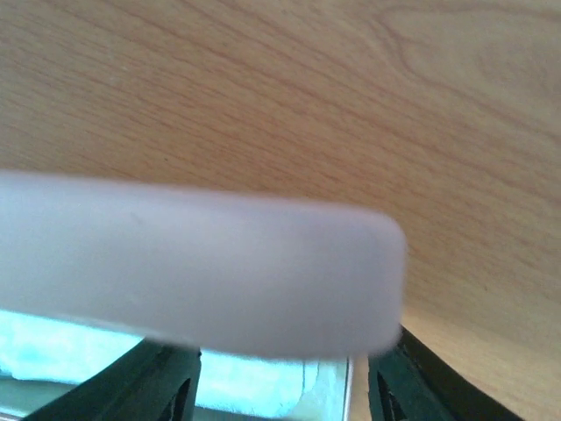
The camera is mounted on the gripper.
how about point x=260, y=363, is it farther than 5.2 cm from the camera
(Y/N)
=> Y
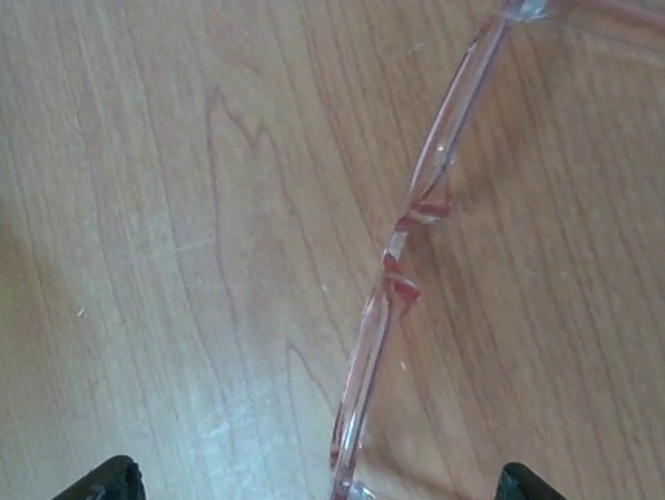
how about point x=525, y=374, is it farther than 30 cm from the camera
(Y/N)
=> N
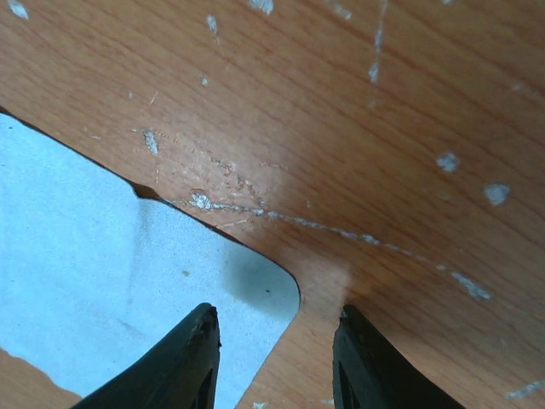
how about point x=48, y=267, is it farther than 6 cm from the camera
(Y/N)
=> Y
